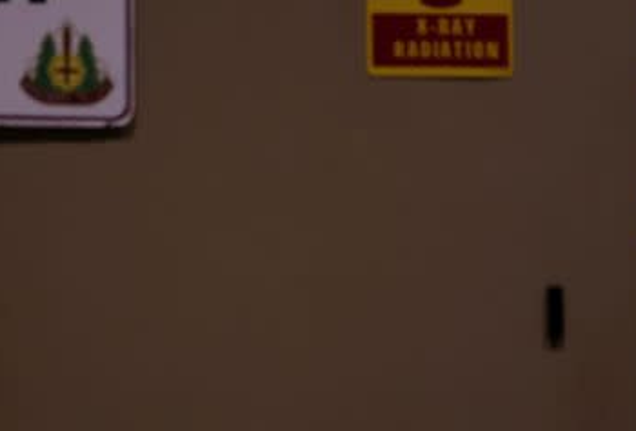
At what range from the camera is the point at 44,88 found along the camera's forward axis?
187cm

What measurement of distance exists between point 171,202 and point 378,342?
0.35 meters

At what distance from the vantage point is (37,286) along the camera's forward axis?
1.88 meters

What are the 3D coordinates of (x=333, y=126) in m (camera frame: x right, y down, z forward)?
(0.02, -0.12, 1.98)

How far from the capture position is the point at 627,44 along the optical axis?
2056mm

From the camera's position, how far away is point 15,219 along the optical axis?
1877 mm

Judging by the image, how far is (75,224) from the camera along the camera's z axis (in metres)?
1.89

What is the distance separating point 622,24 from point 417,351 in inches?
22.1

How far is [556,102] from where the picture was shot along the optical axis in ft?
6.67

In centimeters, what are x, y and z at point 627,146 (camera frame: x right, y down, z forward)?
(45, -10, 206)

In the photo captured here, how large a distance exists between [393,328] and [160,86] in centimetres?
47

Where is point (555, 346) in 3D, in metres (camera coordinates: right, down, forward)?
(0.34, 0.19, 2.03)

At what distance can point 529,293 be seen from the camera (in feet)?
6.65

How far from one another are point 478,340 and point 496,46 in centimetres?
42

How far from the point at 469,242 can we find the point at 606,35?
0.36m

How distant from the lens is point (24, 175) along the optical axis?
6.17 feet

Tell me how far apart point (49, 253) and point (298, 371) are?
378 millimetres

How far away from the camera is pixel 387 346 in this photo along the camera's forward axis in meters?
1.99
